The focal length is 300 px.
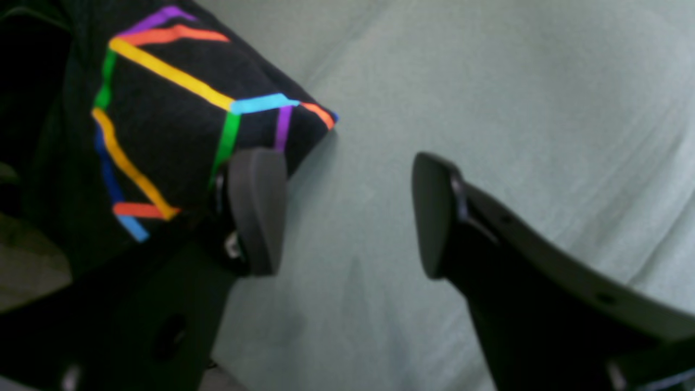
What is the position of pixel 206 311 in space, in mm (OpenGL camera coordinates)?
(-37, -30, -77)

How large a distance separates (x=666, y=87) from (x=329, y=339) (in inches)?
10.81

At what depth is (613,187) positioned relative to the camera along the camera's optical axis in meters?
0.191

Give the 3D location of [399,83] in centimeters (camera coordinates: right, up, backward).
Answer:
(3.4, 7.4, -19.4)

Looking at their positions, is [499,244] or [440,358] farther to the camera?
[440,358]

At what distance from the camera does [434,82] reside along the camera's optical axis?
0.194m

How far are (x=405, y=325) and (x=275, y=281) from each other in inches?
3.43

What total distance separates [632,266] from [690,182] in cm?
6.8

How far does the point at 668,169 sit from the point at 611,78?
0.070 metres

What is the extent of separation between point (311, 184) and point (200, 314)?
0.408ft

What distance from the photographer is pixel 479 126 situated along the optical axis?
7.62 inches

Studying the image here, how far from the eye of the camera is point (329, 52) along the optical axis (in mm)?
195

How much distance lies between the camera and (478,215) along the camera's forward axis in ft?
0.254

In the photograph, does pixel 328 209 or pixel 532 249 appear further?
pixel 328 209

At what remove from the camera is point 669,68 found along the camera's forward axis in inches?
7.56

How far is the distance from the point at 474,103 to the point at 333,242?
12.9 cm

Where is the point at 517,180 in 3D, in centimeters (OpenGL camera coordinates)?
(11.0, 1.0, -19.2)

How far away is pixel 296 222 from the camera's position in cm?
19.2

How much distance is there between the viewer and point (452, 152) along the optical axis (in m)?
0.193

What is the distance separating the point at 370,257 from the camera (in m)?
0.191
